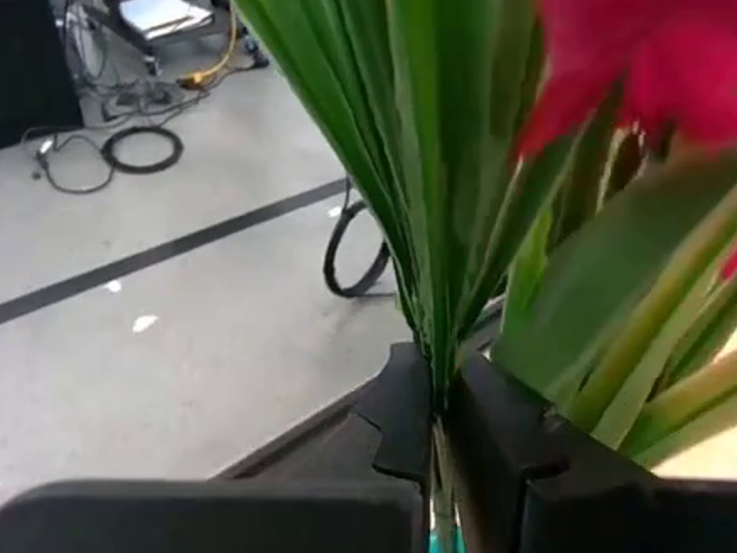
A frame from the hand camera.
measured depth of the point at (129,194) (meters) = 1.82
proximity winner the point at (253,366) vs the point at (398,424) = point at (398,424)
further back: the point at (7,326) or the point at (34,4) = point at (34,4)
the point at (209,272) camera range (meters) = 1.60
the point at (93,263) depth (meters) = 1.58
